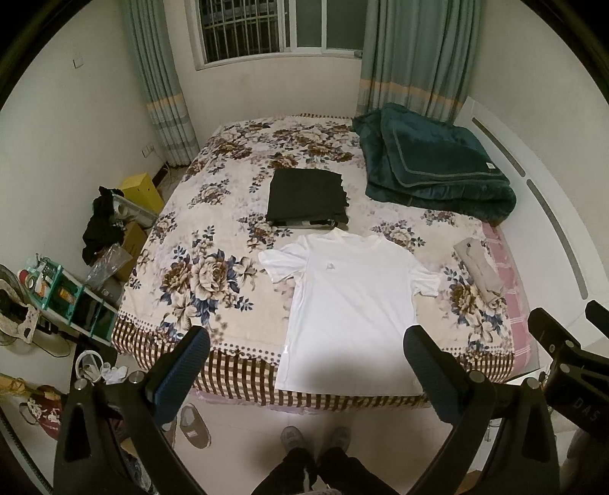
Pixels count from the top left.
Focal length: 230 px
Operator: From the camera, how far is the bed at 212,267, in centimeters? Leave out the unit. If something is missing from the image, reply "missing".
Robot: 84.0
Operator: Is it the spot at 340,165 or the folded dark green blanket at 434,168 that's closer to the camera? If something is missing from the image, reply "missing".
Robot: folded dark green blanket at 434,168
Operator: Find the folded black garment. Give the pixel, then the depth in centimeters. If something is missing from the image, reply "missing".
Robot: 306,198, 86.9cm
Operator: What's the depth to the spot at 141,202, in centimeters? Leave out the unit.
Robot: 148.0
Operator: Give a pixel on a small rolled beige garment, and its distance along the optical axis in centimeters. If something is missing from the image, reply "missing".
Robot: 480,267, 80.8cm
